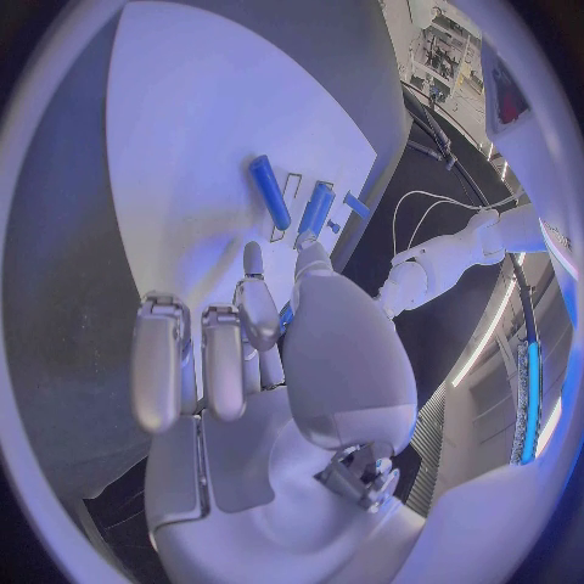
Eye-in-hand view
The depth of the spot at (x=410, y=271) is 12.0 inches.
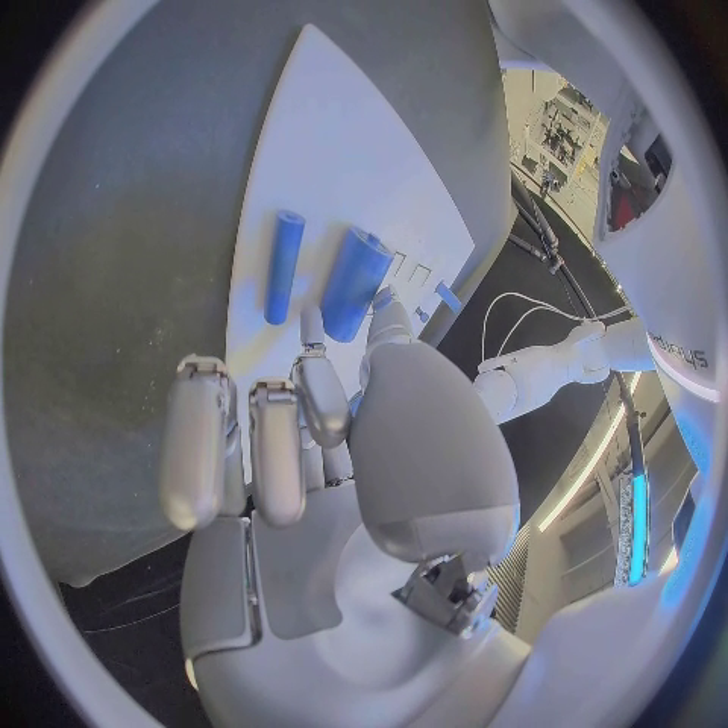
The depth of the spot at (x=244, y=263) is 3.6 inches.
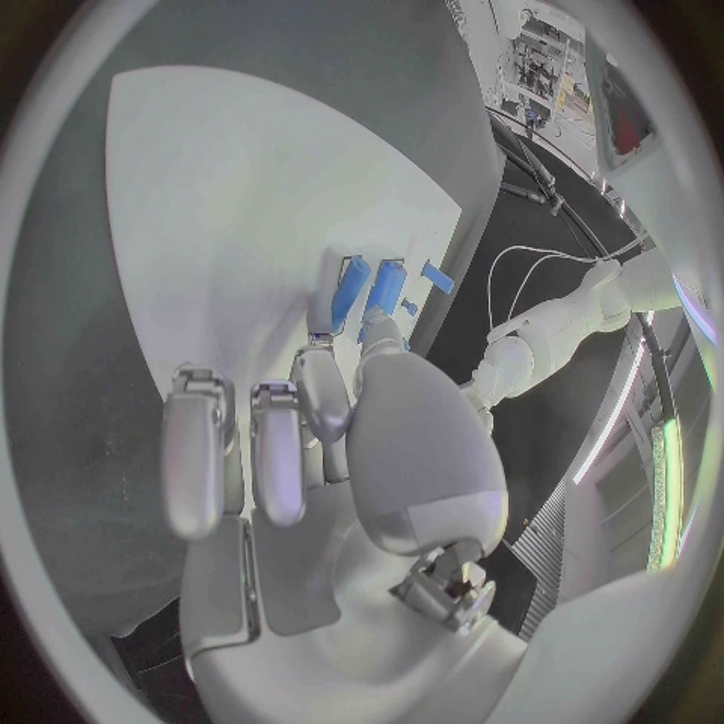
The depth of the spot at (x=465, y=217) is 12.1 inches.
